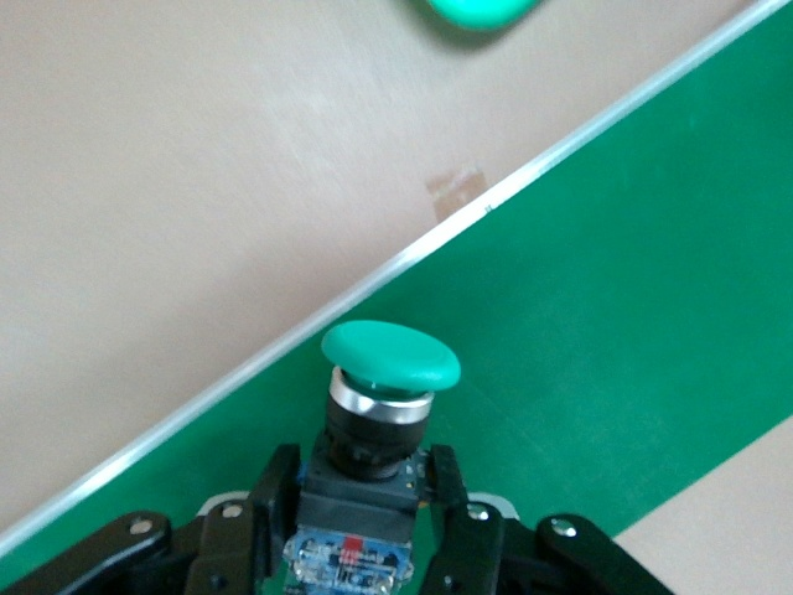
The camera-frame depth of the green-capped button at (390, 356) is 12.6 cm.
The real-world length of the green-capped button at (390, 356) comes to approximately 3.8 cm.
